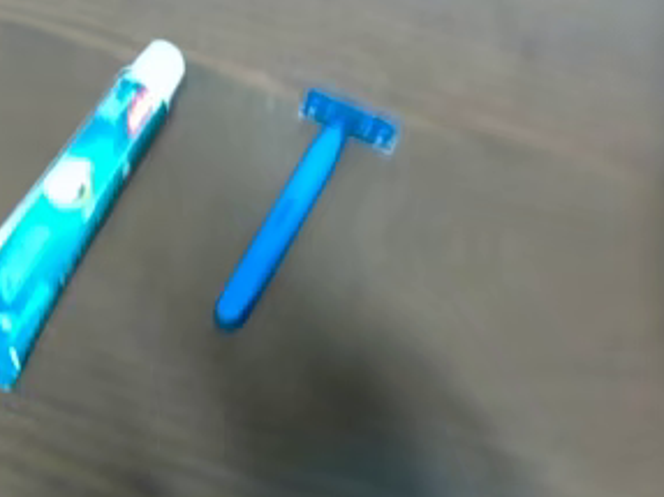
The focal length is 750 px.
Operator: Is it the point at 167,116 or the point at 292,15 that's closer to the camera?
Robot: The point at 167,116
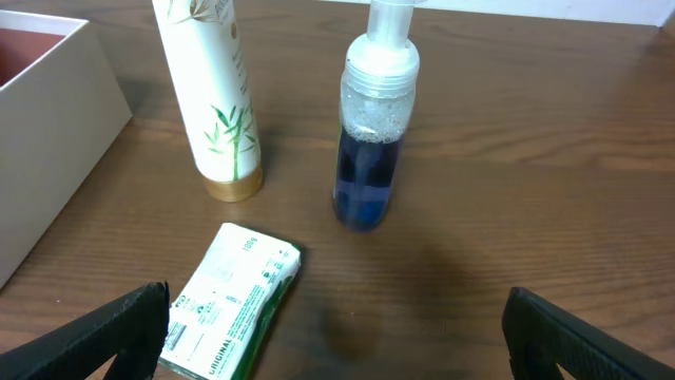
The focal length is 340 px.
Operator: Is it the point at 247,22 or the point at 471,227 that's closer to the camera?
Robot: The point at 471,227
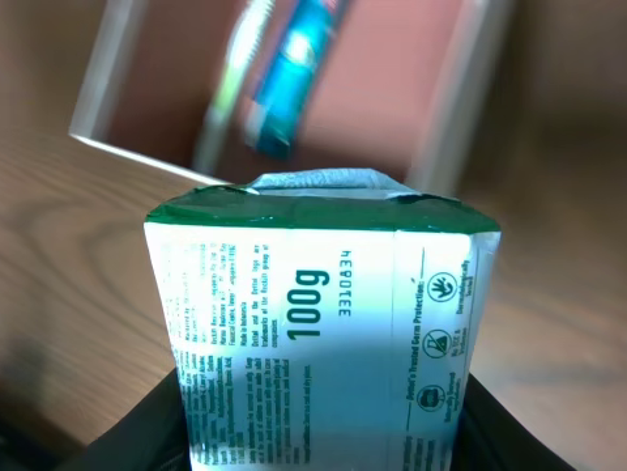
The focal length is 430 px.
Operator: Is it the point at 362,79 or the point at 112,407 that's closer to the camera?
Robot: The point at 362,79
